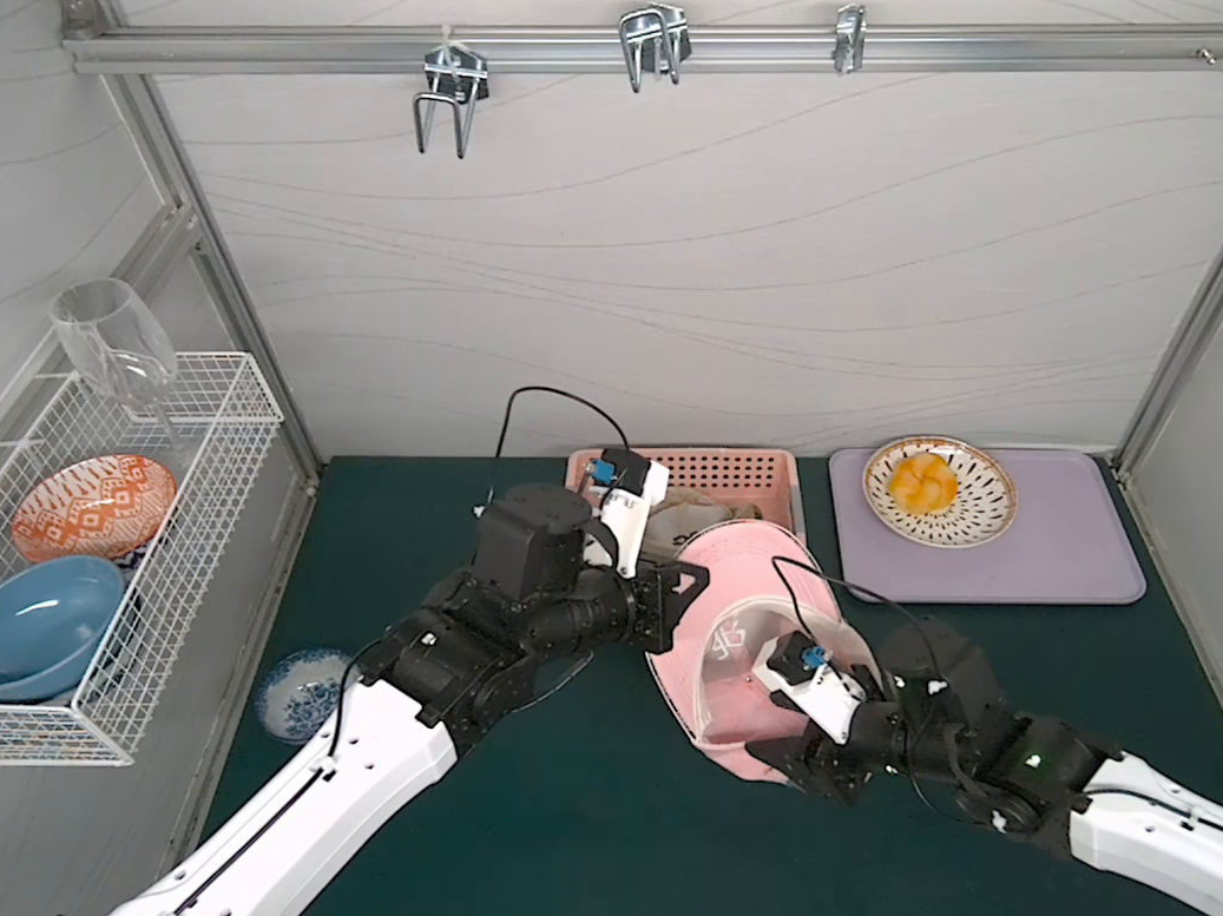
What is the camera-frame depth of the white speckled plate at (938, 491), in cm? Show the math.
Opposite edges: (863, 491), (1014, 491)
True size ≈ 20.1 cm
Size in the image = 1014 - 863 = 151 px
Focal length ≈ 860 px
Depth = focal length × true size / size in the image = 860 × 20.1 / 151 = 114.5 cm
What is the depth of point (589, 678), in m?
0.635
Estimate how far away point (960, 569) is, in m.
1.112
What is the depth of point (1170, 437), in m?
1.200
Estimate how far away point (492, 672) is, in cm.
51.6
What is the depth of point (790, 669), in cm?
65.3
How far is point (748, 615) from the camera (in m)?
0.760
